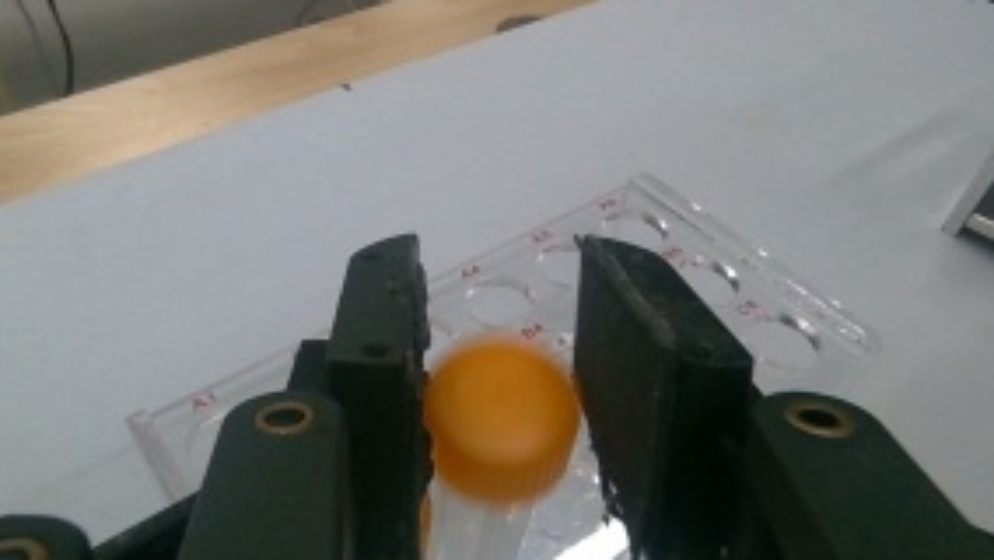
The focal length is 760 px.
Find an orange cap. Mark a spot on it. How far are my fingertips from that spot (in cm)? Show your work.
Where the fingertips would meet: pixel (491, 304), depth ≈ 11.2 cm
Orange cap: pixel (498, 397), depth ≈ 9.0 cm
Ahead = object depth − fingertip depth = 9.0 − 11.2 = -2.2 cm
Right of the fingertips ≈ -0.1 cm
Down from the fingertips ≈ 1.1 cm
Distance = √(ahead² + right² + down²) = √((-2.2)² + (-0.1)² + 1.1²) = 2.5 cm
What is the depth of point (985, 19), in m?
0.463
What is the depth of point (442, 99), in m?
0.379
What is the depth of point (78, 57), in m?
1.761
